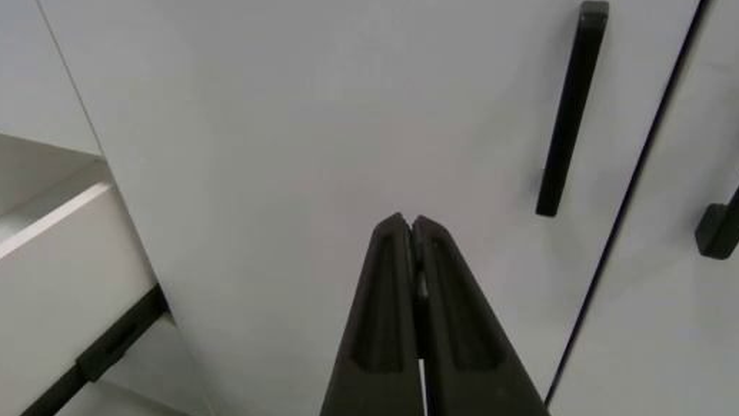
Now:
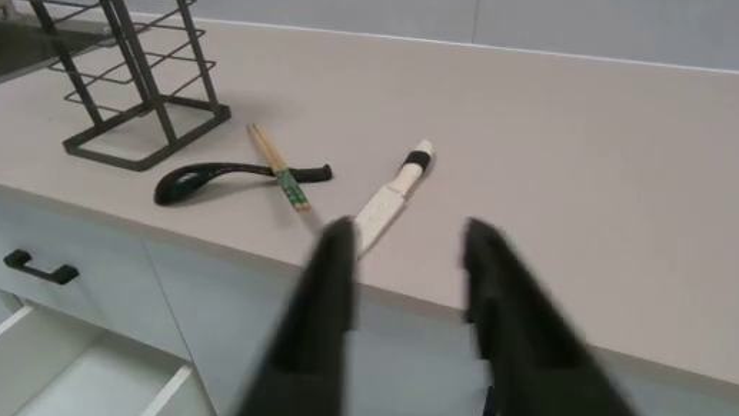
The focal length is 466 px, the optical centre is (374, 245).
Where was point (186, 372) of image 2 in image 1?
[101, 191]
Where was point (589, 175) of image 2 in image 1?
out of view
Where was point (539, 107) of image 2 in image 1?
out of view
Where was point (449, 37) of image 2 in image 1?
out of view
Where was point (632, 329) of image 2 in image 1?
out of view
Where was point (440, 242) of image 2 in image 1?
out of view
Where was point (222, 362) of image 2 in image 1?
[137, 138]
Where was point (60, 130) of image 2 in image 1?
out of view
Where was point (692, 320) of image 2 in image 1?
out of view
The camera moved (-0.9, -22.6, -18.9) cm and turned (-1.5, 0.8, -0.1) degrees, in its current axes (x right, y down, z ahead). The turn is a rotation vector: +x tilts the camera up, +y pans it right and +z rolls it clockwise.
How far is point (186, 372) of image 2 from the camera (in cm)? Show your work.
In image 1: (101, 191)
Lens distortion: small
With the camera's turn undone = (101, 191) rotated by (1.5, -0.8, 0.1) degrees = (91, 178)
Disparity in y = 178 - 372 = -194 px
Pixels from centre = 178 - 245 = -67 px
Depth = (focal length * move down - pixels from centre * move ahead) / disparity = (466 * (-22.6) - (-67) * (-18.9)) / (-194) = (-10531.6 - 1266.3) / (-194) = -11797.9 / (-194) = 60.8 cm
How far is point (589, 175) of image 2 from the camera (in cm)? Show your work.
In image 1: out of view, so can't triangulate
Depth ~ 45.8 cm
